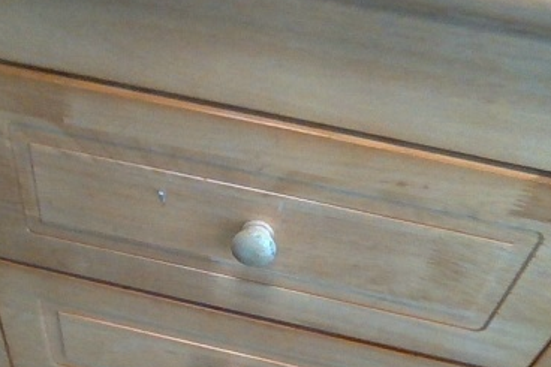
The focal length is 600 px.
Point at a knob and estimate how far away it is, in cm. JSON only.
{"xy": [253, 244], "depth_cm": 32.8}
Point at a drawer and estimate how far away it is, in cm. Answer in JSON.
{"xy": [117, 342], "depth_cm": 45.2}
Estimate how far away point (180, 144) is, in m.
0.312
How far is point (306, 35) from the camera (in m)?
0.254
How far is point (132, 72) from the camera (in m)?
0.286
